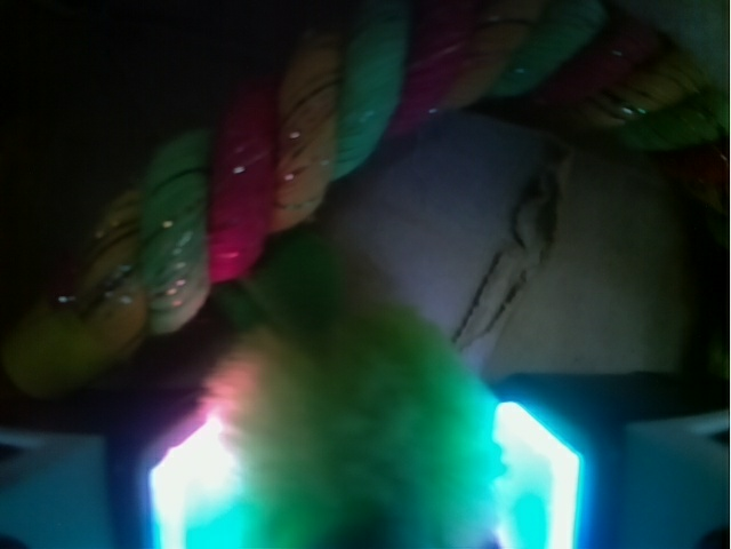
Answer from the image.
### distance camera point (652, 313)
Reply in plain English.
3.4 inches.

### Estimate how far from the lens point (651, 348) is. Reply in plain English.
It's 3.4 inches away.

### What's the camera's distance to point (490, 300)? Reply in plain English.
Around 3.3 inches.

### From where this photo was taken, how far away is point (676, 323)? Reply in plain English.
About 3.4 inches from the camera.

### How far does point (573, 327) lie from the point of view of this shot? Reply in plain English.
It's roughly 3.4 inches from the lens.

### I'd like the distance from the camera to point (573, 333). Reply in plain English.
Its depth is about 3.4 inches.

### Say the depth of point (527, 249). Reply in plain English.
3.3 inches, roughly.

